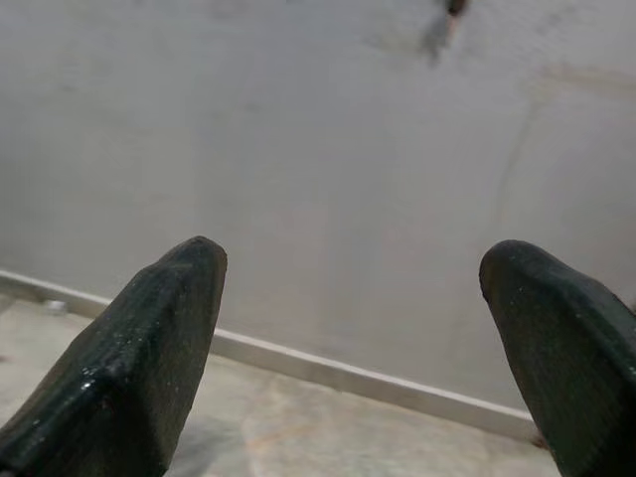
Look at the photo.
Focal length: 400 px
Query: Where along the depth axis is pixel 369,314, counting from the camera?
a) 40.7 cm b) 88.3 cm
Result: b
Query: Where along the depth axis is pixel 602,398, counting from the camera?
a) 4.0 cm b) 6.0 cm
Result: b
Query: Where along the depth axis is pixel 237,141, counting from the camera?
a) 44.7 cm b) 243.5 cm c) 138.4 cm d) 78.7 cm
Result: d
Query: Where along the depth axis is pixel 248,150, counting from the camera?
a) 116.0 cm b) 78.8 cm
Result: b
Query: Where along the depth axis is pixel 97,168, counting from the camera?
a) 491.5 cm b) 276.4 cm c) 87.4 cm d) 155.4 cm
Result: c
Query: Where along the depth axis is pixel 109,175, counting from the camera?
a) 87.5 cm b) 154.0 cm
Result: a
